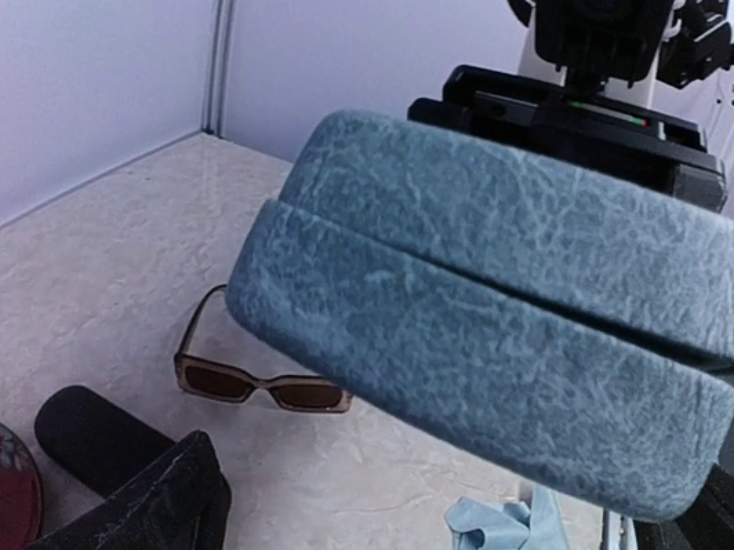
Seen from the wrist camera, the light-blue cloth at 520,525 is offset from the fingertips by 7.4 centimetres right.
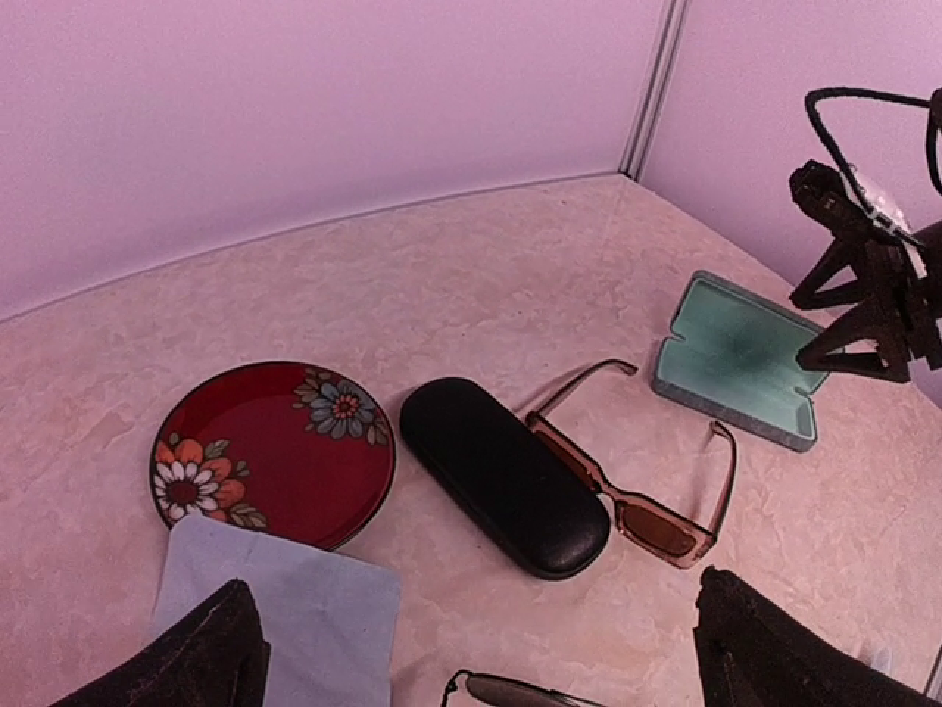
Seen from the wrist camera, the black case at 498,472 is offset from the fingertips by 1.5 centimetres right.
